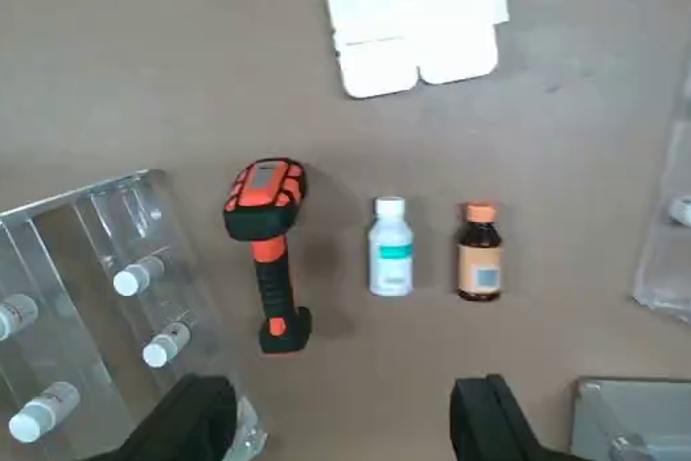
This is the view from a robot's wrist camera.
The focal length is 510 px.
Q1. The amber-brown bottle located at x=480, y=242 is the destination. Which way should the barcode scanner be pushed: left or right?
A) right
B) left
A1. A

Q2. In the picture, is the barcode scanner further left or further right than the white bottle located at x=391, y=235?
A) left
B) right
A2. A

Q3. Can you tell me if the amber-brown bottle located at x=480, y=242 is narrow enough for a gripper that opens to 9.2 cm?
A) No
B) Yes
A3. B

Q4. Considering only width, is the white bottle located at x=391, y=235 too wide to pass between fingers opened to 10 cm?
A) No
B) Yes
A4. A

